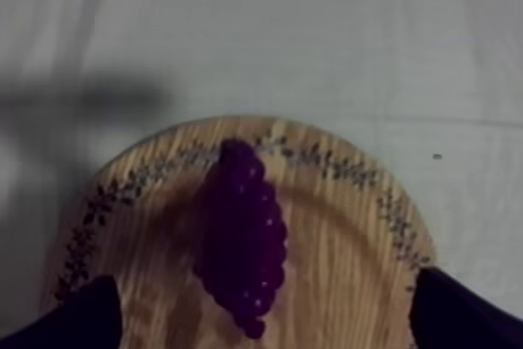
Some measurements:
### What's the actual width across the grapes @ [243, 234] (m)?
0.071 metres

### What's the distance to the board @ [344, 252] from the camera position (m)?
0.362 metres

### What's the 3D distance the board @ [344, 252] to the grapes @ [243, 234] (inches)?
3.5 inches

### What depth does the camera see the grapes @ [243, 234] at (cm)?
34.3 centimetres

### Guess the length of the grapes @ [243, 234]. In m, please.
0.143 metres

